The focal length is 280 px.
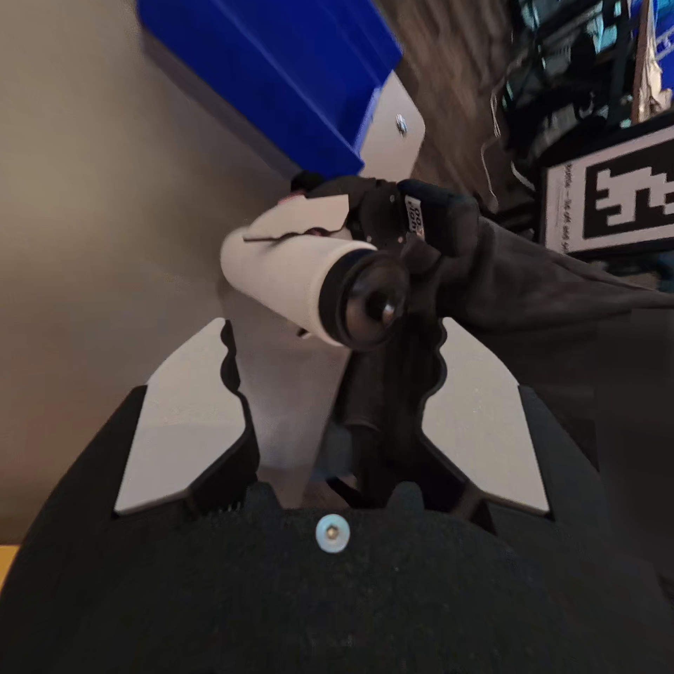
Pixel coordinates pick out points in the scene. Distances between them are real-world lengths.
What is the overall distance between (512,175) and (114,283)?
3245 mm

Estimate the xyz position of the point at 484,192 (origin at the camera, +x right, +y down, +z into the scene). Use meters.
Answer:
(1.175, -1.152, 2.256)

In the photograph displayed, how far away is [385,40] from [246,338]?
481mm

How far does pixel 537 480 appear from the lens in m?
0.061

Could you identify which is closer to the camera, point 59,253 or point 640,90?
point 59,253

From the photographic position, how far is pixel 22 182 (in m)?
0.256

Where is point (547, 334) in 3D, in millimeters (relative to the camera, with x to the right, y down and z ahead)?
(327, -4, 440)

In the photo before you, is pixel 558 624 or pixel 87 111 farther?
pixel 87 111

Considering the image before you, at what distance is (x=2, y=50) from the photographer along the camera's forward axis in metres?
0.247

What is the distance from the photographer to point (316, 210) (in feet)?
0.734

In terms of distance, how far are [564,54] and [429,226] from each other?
11.433 ft

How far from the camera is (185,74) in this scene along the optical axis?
33.6 cm

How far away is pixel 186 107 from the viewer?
0.337m

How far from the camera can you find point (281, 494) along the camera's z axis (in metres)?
0.411

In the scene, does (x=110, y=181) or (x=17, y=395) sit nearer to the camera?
(x=17, y=395)

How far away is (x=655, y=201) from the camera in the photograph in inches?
20.66

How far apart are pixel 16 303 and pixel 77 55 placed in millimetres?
249
